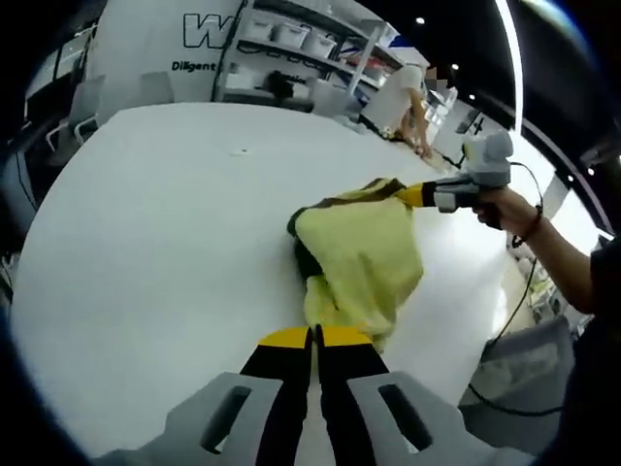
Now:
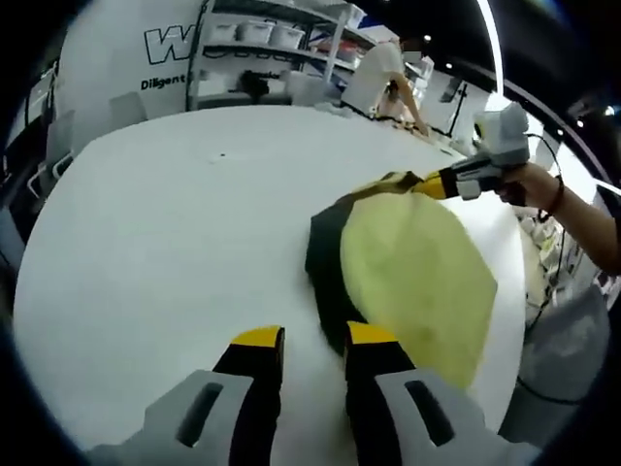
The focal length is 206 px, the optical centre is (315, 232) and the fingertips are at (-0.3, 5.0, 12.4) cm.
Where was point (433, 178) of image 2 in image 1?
[415, 186]
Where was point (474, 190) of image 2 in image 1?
[450, 203]
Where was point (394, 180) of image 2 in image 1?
[378, 187]
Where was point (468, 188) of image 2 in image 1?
[444, 200]
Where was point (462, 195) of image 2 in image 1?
[438, 206]
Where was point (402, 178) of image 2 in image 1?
[386, 184]
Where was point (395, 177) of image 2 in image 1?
[380, 183]
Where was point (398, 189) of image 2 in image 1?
[379, 200]
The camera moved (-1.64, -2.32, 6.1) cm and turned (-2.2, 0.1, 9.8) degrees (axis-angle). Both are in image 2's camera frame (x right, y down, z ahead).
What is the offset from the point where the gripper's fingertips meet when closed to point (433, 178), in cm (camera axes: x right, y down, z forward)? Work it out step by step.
In image 1: (415, 186)
Lens distortion: too large to triangulate
Depth: about 24.3 cm
Right of the camera: about 16.2 cm
Down from the camera: about -7.5 cm
Offset = (right, down, depth) - fingertips = (16.2, -7.5, 24.3) - (-0.3, 5.0, 12.4) = (16.5, -12.5, 11.9) cm
Between the fingers? no
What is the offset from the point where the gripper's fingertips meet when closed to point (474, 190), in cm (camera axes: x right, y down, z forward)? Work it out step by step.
In image 1: (450, 203)
Lens distortion: too large to triangulate
Depth: about 19.6 cm
Right of the camera: about 19.9 cm
Down from the camera: about -5.2 cm
Offset = (right, down, depth) - fingertips = (19.9, -5.2, 19.6) - (-0.3, 5.0, 12.4) = (20.2, -10.2, 7.2) cm
Between the fingers? no
